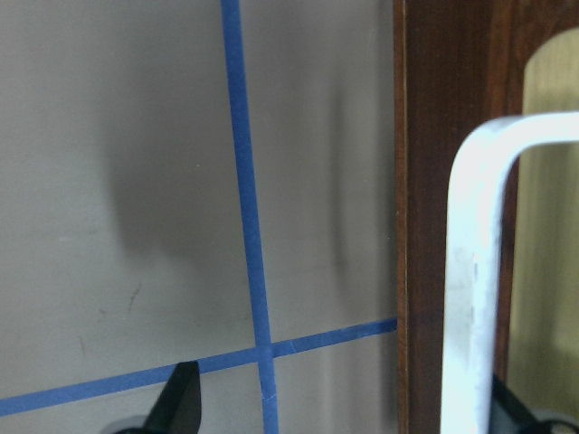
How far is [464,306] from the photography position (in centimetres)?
13.3

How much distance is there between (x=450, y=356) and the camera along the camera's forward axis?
139 millimetres

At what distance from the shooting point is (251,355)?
0.861ft

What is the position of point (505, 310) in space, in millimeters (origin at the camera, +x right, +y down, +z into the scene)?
(99, 43, 194)

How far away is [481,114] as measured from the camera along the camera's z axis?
0.197m

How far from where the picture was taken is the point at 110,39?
0.690 ft

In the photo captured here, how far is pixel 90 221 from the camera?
0.729ft

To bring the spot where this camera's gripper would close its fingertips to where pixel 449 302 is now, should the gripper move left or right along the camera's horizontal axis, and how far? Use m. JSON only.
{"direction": "right", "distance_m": 0.040}

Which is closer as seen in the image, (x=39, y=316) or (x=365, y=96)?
(x=39, y=316)

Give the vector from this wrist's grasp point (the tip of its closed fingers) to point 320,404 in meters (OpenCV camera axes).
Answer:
(0.007, 0.068, 0.124)

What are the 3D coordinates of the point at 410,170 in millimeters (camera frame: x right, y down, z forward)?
(71, -29, 251)

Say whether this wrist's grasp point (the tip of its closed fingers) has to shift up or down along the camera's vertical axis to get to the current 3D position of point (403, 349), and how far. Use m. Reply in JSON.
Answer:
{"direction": "down", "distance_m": 0.031}

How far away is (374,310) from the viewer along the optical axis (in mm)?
284

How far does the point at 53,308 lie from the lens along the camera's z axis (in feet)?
0.735

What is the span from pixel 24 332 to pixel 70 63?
0.464 ft

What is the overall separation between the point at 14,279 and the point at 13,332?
0.029m

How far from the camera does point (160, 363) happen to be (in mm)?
246

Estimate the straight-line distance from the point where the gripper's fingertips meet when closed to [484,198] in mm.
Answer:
85

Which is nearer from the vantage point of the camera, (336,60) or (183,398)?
(183,398)

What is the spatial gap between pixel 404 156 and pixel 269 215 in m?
0.090

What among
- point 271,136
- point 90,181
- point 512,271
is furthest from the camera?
point 271,136

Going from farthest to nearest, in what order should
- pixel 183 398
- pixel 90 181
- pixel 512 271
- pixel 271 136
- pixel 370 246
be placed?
1. pixel 370 246
2. pixel 271 136
3. pixel 90 181
4. pixel 512 271
5. pixel 183 398

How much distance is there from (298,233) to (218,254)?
50 millimetres

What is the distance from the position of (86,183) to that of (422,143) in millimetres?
183

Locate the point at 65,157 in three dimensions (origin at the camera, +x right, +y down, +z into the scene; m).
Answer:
(-0.115, -0.031, 0.213)

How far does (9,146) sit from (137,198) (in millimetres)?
64

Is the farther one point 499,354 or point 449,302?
point 499,354
